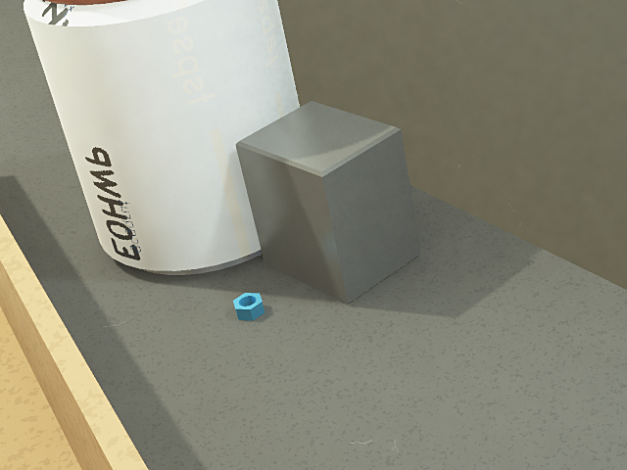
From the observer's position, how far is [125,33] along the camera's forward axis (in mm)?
394

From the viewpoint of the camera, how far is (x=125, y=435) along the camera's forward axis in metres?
0.256

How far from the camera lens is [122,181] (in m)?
0.427

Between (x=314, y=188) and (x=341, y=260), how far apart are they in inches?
1.10

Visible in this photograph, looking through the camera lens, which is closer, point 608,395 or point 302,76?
point 608,395

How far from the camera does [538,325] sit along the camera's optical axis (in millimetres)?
385

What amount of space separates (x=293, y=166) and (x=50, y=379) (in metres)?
0.113

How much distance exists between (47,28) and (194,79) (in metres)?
0.053

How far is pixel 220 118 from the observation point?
0.416 metres

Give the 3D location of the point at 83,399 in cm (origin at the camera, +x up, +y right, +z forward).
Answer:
(-3.7, -5.2, 26.9)

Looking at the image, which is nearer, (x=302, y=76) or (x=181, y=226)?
(x=181, y=226)

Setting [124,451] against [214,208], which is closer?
[124,451]

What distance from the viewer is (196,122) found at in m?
0.413

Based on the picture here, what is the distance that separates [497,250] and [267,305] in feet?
0.275

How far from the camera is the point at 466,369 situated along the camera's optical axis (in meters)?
0.373

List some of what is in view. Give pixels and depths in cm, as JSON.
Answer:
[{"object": "block", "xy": [330, 199], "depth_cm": 39.3}]

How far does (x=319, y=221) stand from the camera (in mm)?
402

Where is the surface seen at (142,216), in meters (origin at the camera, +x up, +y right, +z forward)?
(0.007, -0.062, 0.433)
